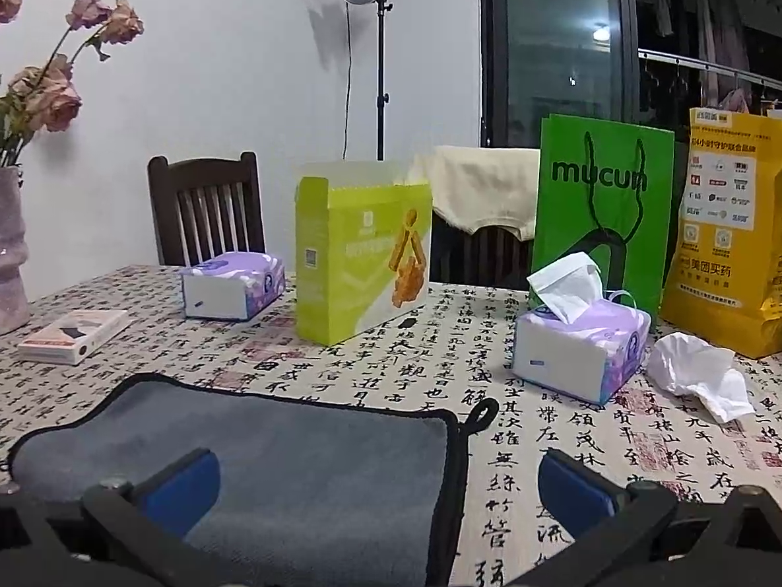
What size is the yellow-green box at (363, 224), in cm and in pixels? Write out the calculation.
Real size: about 20.2 cm
Opposite edges: (363, 161), (363, 329)
Size in the image = 329 - 161 = 168 px
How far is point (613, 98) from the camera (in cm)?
177.2
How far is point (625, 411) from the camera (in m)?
0.395
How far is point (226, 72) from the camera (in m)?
1.183
